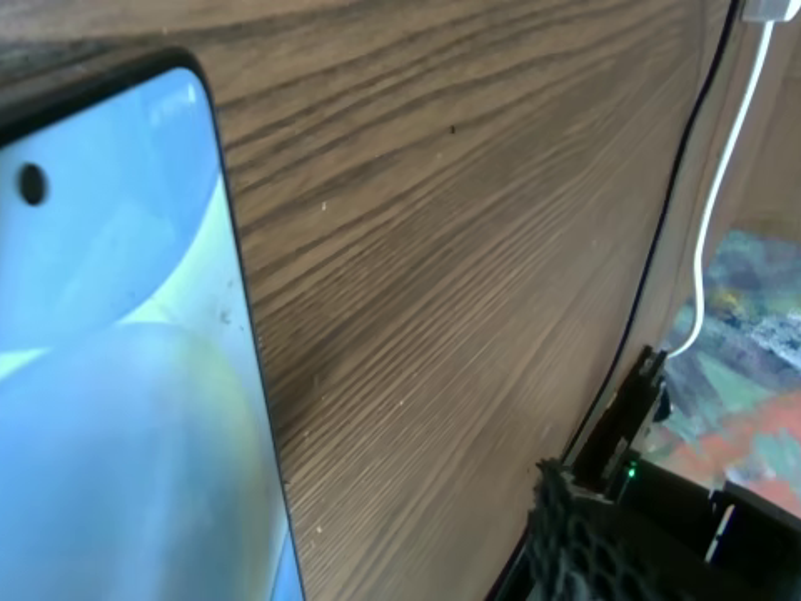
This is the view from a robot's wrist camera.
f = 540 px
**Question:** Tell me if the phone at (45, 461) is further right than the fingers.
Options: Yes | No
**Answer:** No

